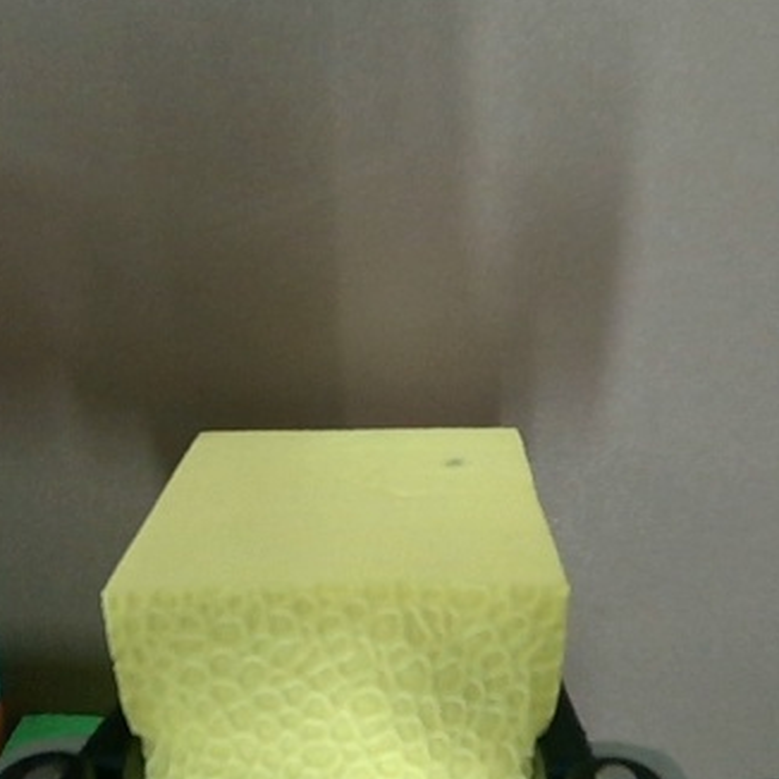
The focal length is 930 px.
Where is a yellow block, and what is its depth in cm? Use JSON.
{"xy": [338, 605], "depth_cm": 11.9}
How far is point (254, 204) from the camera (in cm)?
17.7
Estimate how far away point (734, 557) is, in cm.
20.1
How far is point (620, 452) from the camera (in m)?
0.19
